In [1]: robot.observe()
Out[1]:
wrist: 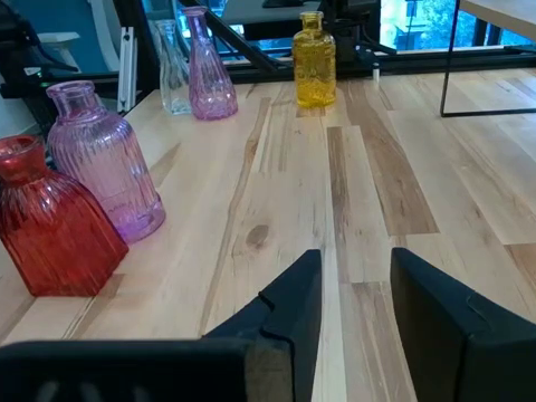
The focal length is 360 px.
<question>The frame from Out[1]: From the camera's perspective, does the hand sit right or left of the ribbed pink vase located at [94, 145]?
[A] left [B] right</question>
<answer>[B]</answer>
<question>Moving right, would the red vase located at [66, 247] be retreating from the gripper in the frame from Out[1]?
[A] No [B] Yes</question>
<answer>[A]</answer>
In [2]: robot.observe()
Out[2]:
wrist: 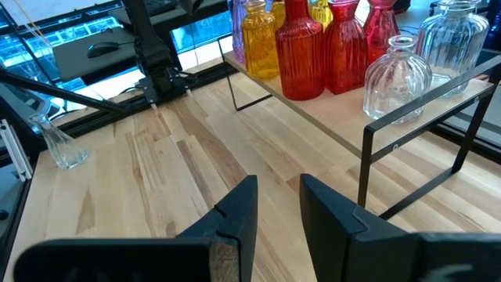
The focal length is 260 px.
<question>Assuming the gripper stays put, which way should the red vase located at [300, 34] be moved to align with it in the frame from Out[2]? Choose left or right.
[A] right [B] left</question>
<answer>[B]</answer>
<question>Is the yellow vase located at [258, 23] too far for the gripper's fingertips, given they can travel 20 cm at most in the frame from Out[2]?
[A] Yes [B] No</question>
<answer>[A]</answer>
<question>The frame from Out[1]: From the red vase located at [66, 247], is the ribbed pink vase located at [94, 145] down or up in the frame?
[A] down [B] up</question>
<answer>[B]</answer>
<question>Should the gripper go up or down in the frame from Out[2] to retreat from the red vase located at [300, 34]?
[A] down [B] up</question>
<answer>[A]</answer>
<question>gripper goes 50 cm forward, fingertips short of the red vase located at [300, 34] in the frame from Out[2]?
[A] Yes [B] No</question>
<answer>[B]</answer>
